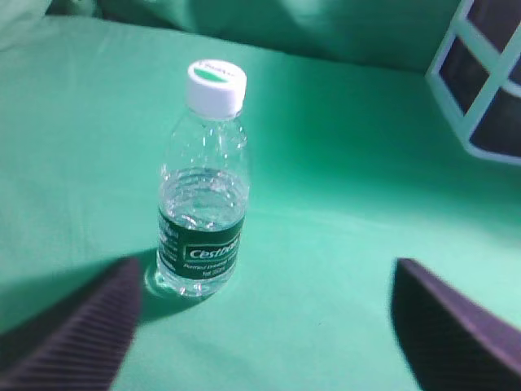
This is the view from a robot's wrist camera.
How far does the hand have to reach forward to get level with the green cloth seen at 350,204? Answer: 0.287 metres
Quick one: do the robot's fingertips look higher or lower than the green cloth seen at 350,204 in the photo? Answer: lower
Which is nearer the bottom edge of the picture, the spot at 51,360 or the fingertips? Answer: the spot at 51,360
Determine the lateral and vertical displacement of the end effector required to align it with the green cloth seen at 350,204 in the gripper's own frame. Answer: 0.091 metres to the right; 0.102 metres down
